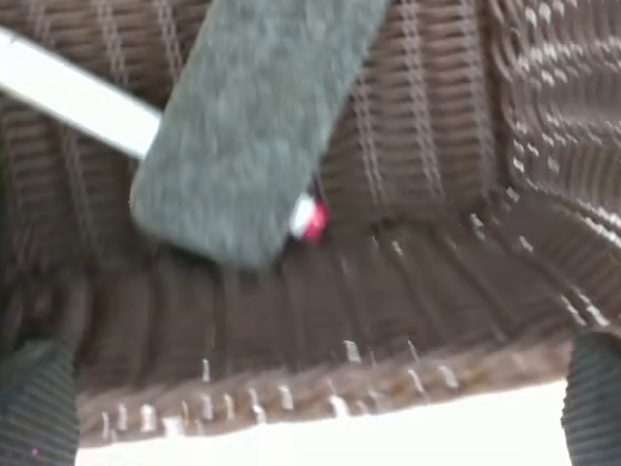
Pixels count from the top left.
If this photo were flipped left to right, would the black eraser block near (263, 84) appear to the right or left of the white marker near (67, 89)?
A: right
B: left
B
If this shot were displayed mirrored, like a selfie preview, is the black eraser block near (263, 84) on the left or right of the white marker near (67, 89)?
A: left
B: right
A
